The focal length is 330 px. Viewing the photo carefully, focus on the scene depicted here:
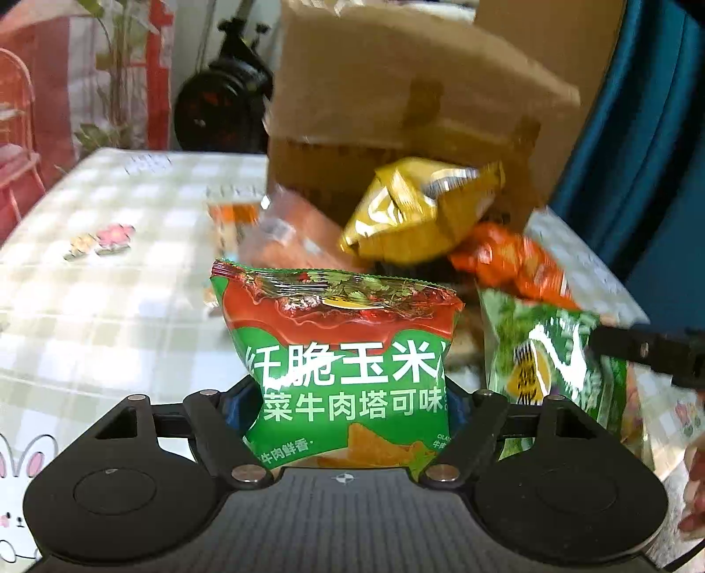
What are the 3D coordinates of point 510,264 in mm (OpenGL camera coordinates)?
(133, 28, -245)

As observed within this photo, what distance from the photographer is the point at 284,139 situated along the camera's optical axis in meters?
0.263

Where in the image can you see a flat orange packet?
(282, 238)

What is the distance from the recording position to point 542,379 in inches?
7.03

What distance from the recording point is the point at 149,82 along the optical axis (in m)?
0.722

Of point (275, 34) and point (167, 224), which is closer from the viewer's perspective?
point (167, 224)

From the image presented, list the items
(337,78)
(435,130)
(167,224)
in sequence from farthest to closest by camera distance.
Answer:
1. (167,224)
2. (435,130)
3. (337,78)

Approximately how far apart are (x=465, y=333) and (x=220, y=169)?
38.6cm

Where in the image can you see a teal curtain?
[652, 132]

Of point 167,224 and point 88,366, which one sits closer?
point 88,366

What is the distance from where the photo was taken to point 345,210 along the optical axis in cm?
31.6

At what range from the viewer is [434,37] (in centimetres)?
19.9

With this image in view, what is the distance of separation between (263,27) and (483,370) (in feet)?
4.087

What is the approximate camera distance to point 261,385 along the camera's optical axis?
0.111m

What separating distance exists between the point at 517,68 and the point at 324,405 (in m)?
0.310

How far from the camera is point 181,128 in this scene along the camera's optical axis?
1.158 m

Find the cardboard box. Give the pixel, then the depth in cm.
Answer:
[397,88], 23.3 cm

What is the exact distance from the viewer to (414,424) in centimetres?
10.7

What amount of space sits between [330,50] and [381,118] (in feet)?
0.247

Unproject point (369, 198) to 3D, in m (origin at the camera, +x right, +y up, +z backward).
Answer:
(0.017, 0.078, -0.248)
